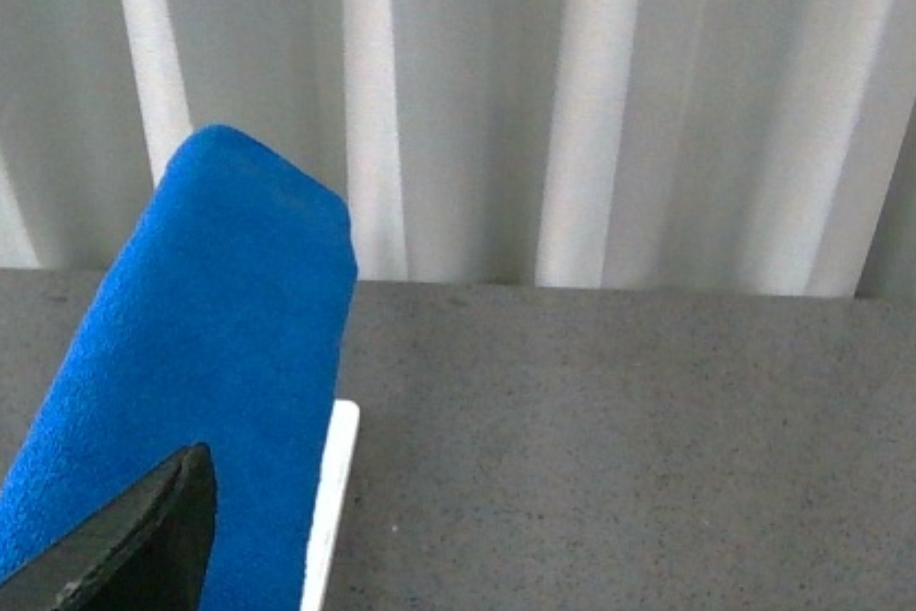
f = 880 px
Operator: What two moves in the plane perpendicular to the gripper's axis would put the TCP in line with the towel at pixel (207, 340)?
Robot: Left: 11.3 centimeters; down: 10.9 centimeters.
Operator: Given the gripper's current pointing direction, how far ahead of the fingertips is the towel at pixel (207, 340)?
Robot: 20.3 centimeters.
